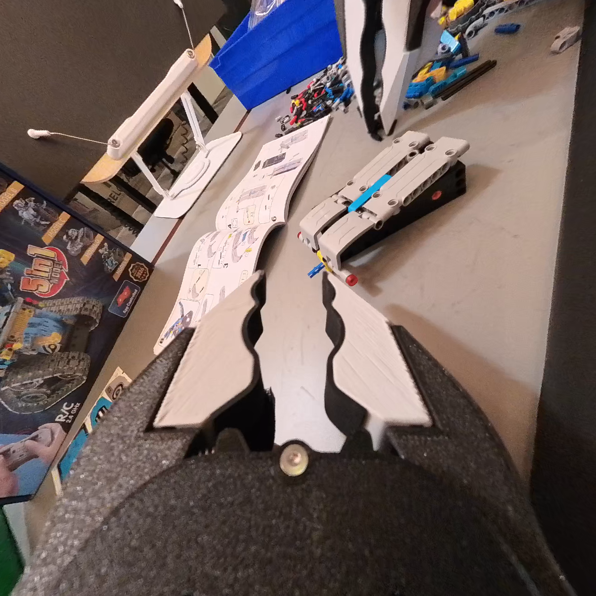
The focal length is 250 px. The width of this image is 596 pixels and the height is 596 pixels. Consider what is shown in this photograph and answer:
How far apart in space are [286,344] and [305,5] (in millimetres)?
497

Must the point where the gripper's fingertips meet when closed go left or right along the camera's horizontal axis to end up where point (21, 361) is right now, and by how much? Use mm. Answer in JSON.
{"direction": "left", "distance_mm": 311}

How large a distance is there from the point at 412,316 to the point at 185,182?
554mm

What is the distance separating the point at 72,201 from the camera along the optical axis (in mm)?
2551

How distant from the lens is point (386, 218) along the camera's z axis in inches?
6.67

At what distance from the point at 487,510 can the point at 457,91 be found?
32.2cm

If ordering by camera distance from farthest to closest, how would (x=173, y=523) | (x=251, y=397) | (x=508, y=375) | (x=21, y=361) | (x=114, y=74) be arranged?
(x=114, y=74) > (x=21, y=361) > (x=508, y=375) > (x=251, y=397) > (x=173, y=523)

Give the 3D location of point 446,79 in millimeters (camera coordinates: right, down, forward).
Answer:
(146, -213, 245)

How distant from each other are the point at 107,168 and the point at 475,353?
19.37 inches

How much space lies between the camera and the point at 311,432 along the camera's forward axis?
0.160 m

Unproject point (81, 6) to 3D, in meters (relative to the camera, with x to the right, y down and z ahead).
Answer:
(-0.293, -0.395, 0.338)

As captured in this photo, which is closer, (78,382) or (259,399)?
(259,399)

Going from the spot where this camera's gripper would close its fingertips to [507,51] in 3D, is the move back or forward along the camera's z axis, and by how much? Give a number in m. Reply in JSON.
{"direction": "forward", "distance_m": 0.074}

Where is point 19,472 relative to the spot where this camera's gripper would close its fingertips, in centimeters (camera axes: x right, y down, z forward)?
(-30.9, 20.8, 12.4)

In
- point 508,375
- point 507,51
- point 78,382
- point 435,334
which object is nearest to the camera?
point 508,375

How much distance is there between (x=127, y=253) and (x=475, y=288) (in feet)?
1.448

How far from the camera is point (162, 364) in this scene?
0.255 ft

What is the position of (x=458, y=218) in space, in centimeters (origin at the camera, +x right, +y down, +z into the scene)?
(11.3, -5.5, 17.5)

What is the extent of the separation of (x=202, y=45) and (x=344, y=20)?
0.330 metres

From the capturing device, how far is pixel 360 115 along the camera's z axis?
306mm

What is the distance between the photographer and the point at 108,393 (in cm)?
31.0

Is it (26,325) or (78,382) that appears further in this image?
(78,382)

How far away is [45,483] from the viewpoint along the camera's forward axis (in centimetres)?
28.9

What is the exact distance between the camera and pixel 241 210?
12.75 inches

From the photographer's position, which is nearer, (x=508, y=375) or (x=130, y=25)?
(x=508, y=375)

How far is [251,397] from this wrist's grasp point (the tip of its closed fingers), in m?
0.094

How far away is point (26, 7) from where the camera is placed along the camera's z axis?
1.034 ft
